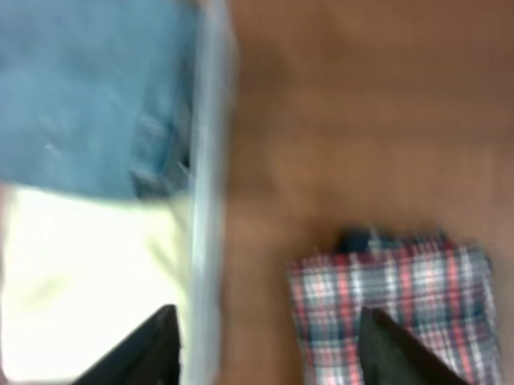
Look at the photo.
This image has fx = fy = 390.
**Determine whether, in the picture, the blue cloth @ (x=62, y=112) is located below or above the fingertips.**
above

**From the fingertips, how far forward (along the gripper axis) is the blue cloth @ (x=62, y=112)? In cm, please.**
23.6 cm

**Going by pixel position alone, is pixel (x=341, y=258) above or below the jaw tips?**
above

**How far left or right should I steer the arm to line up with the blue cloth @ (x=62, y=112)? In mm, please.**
177 mm left

